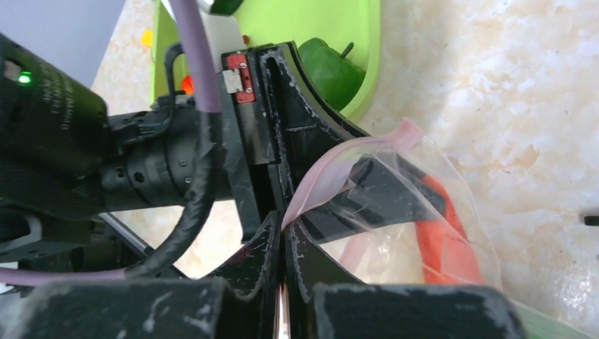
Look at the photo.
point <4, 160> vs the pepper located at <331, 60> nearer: point <4, 160>
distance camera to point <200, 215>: 12 cm
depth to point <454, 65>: 32 cm
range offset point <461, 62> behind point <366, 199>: 15 cm
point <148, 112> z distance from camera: 17 cm
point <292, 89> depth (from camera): 14 cm
